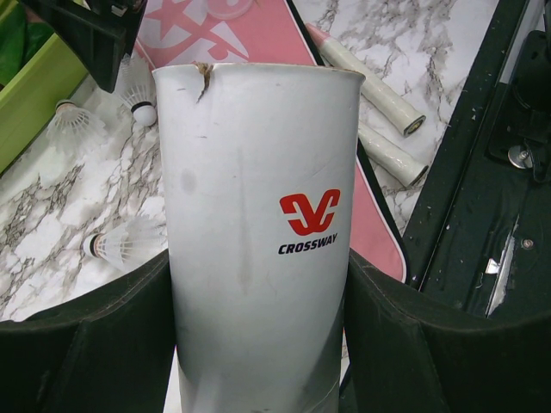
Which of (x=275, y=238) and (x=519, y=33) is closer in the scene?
(x=275, y=238)

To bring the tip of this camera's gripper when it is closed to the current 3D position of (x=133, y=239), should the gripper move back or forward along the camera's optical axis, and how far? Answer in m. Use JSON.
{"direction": "forward", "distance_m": 0.223}

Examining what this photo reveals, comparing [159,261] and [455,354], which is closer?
[455,354]

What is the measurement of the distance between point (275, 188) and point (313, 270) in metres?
0.027

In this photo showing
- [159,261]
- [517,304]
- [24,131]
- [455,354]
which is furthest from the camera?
[24,131]

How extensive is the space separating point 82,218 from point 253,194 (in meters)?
0.375

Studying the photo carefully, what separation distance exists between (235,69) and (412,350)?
0.070 m

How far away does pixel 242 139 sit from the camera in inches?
3.19

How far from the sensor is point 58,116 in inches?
16.49

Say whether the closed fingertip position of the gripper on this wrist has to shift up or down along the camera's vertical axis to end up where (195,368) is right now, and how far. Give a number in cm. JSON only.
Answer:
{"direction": "down", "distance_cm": 3.1}

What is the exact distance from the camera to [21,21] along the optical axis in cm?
38.0

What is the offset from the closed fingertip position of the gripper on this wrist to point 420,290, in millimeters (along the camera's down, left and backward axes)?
(60, -148, -183)

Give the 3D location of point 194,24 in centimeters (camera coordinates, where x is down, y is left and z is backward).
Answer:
(-24.4, 11.0, -43.7)

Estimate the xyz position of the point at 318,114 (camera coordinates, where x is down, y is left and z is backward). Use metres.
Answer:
(-0.024, -0.010, -0.084)

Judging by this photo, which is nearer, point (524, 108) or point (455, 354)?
point (455, 354)

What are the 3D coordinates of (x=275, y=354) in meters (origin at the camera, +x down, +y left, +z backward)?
(0.042, 0.001, -0.098)

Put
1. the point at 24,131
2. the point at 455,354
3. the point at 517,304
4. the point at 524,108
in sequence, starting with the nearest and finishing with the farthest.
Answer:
the point at 455,354
the point at 517,304
the point at 524,108
the point at 24,131

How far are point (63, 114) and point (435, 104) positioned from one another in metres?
0.460

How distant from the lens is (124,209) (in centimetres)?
38.7

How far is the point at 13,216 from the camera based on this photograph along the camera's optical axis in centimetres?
39.6

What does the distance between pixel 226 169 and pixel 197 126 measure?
0.042 feet

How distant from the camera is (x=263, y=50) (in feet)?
1.349

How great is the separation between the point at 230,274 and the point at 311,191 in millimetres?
31

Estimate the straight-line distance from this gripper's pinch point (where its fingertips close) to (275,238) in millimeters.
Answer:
62

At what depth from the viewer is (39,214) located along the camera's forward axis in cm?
39.3

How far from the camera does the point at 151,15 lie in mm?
448

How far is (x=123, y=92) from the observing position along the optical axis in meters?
0.439
